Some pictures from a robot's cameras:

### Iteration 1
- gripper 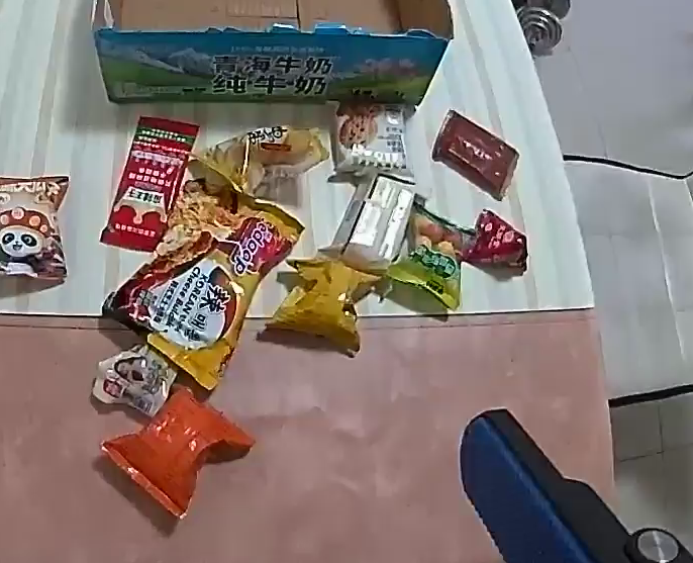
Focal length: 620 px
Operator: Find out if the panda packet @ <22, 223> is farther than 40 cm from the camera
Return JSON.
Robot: {"value": true}
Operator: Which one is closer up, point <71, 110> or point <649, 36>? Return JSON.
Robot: {"value": "point <71, 110>"}
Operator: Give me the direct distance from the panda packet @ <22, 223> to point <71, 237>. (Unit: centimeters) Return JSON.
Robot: {"value_cm": 4.6}

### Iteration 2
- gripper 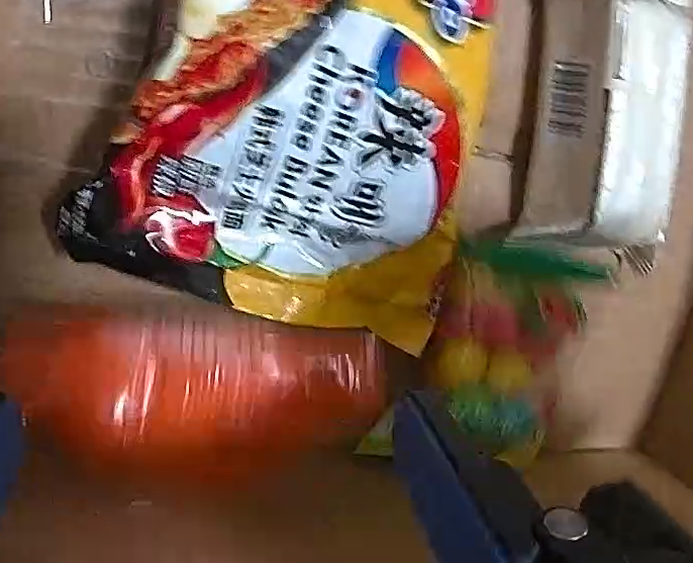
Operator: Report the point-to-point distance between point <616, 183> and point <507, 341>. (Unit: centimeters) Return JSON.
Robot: {"value_cm": 6.6}
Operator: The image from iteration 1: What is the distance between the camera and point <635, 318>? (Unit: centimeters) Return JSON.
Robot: {"value_cm": 93.6}
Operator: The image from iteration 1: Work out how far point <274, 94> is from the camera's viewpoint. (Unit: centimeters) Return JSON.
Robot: {"value_cm": 58.2}
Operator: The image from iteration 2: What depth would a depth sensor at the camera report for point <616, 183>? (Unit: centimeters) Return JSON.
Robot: {"value_cm": 19.7}
